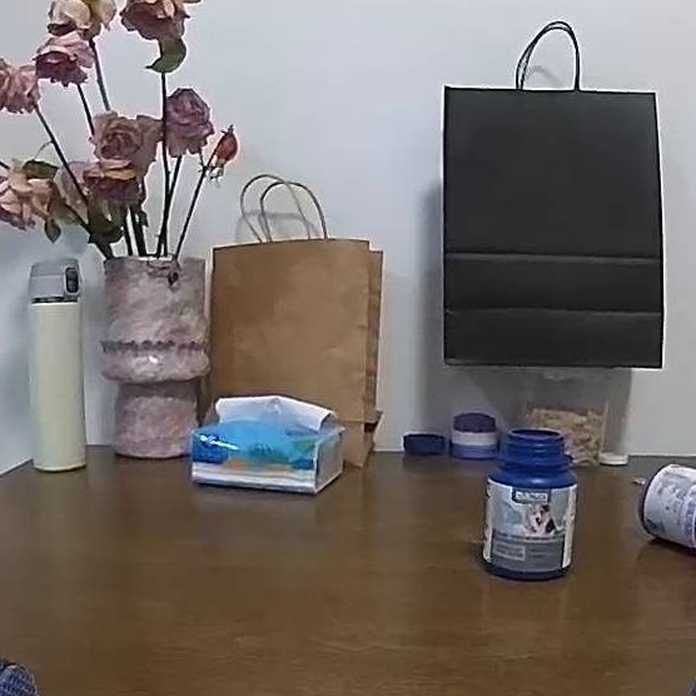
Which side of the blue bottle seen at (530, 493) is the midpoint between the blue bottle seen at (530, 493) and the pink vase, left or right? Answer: left
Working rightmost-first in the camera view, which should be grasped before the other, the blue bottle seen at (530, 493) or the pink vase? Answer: the blue bottle
